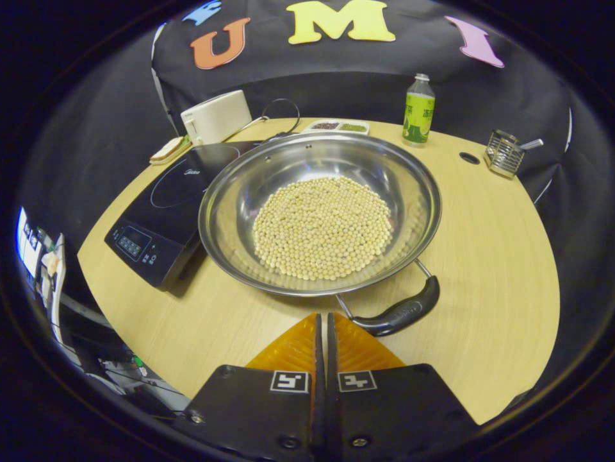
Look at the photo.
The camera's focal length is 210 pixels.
nearer the camera, the spot at (x=345, y=364) or the spot at (x=181, y=120): spot at (x=345, y=364)
camera depth of the spot at (x=435, y=323) (m): 0.165
direct distance the spot at (x=435, y=323)–the spot at (x=204, y=339) (m): 0.261
range to the spot at (x=204, y=339) (m): 0.190
sensor-to-spot at (x=259, y=305) distance (m): 0.216
the spot at (x=259, y=305) to the spot at (x=320, y=385) straight line (m): 0.166
